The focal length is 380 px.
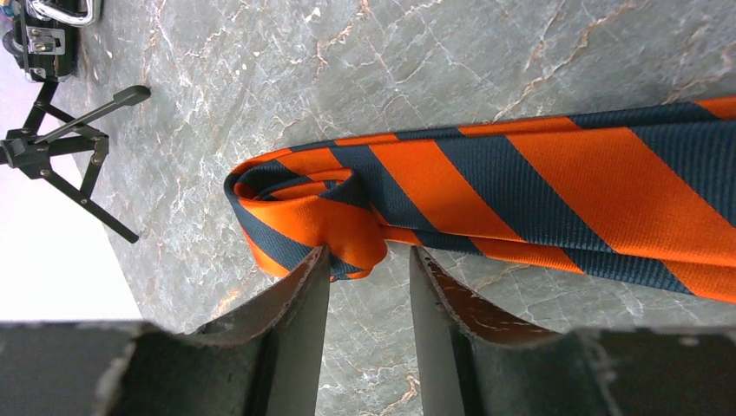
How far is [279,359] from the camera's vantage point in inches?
2.66

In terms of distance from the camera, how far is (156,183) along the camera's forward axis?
1.034 feet

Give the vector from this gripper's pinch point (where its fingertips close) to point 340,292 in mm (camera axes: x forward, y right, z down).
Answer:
(51, -16, 26)

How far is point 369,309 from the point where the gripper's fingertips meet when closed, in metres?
0.052

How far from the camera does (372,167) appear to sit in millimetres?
148

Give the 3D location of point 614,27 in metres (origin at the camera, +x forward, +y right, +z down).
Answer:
(0.096, 0.062, -0.047)

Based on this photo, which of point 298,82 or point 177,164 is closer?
point 298,82

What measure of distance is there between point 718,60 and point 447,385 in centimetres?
9.6

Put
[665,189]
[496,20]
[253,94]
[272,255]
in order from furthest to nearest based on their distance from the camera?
[253,94] > [272,255] > [496,20] > [665,189]

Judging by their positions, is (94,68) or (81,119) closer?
(81,119)

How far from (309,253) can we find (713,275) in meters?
0.115

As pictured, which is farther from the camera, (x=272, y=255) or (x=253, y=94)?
(x=253, y=94)

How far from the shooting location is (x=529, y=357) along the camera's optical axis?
4.3 centimetres

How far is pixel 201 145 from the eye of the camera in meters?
0.248

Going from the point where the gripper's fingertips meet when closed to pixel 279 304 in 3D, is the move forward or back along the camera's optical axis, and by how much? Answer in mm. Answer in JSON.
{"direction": "back", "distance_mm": 61}

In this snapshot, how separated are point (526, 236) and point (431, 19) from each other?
0.078 m

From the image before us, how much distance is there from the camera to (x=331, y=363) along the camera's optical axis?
0.228 m

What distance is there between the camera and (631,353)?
0.032 m

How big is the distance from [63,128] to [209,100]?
14.4cm

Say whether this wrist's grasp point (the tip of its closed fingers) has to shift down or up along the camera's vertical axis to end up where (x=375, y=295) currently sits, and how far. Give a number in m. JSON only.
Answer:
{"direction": "down", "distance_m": 0.024}

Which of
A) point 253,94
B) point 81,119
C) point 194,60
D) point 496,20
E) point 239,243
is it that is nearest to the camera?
point 496,20

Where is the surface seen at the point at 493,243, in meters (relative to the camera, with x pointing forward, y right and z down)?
(0.130, 0.041, 0.012)

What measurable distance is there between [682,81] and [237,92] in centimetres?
19.2

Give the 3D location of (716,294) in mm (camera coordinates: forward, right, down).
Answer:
(94, 87, 22)

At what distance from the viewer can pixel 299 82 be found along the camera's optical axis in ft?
0.570

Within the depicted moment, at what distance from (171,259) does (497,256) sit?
0.318 metres

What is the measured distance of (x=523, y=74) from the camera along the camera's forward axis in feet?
0.371
